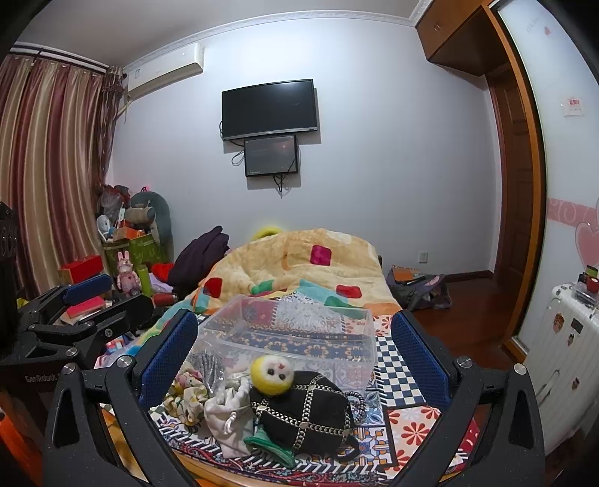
Q: Depth check: which is nearer the camera, the white drawstring pouch at pixel (228, 415) or point (264, 387)?
A) the white drawstring pouch at pixel (228, 415)
B) point (264, 387)
A: A
Q: Depth estimate for point (198, 346), please.
A) 19.6 cm
B) 29.6 cm
A: B
Q: Which is closest to the camera between point (395, 118) and point (321, 408)?
A) point (395, 118)
B) point (321, 408)
A: B
Q: How much farther away does point (239, 148) sit than point (269, 447)?
A) 331.5 cm
B) 726.0 cm
C) 151.3 cm
A: C
Q: How far is point (395, 118) located from the white drawstring pouch at pixel (228, 415)?
A) 197.6 cm
B) 53.8 cm
C) 103.1 cm
D) 378.9 cm
A: A
Q: How far off is point (239, 164) from whoever took this picture?
A) 171.3 cm
B) 290.3 cm
A: A
